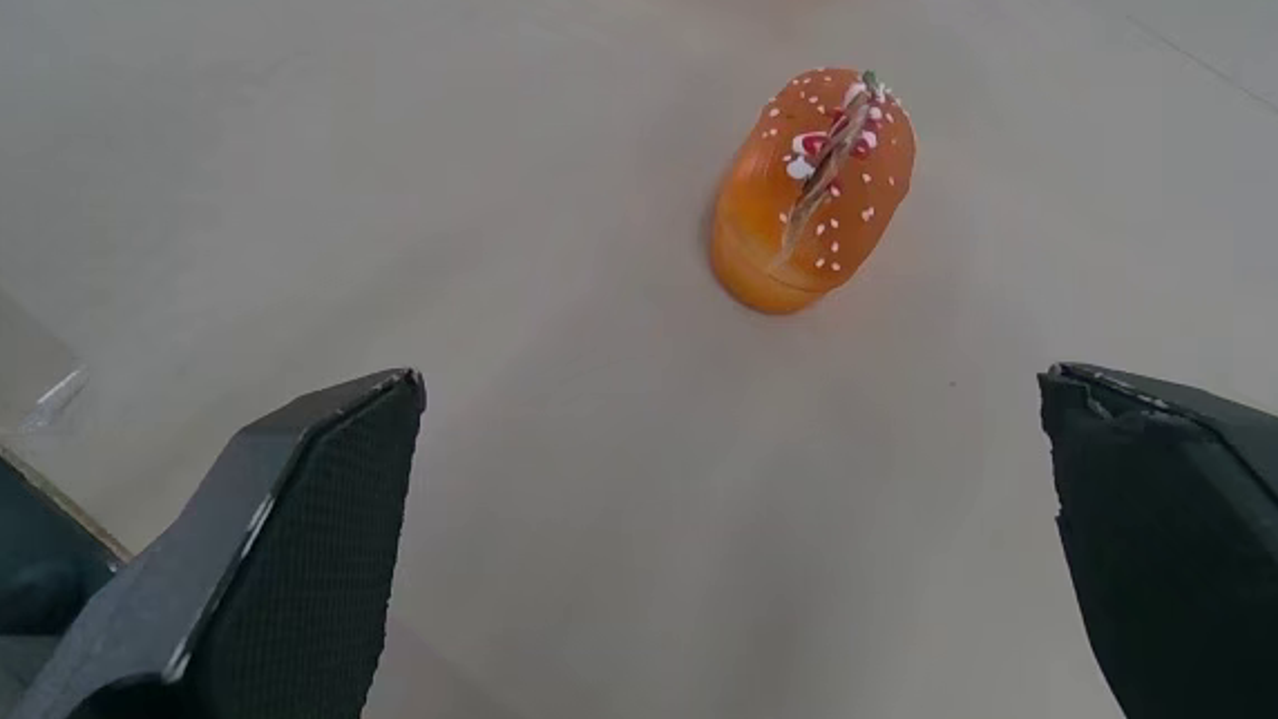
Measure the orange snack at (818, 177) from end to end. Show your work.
Physical size ≈ 7.2 cm
Endpoints: (744, 303), (877, 78)
Size in pixels = √((877 − 744)² + (303 − 78)²) = 261 px
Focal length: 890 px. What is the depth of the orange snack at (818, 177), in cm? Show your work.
Depth = focal length × physical size / size in pixels = 890 × 7.2 / 261 = 24.6 cm
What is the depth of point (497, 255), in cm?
22.6
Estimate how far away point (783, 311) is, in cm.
23.7
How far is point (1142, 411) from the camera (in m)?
0.080
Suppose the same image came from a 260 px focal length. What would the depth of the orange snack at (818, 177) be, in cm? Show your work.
Depth = focal length × physical size / size in pixels = 260 × 7.2 / 261 = 7.2 cm
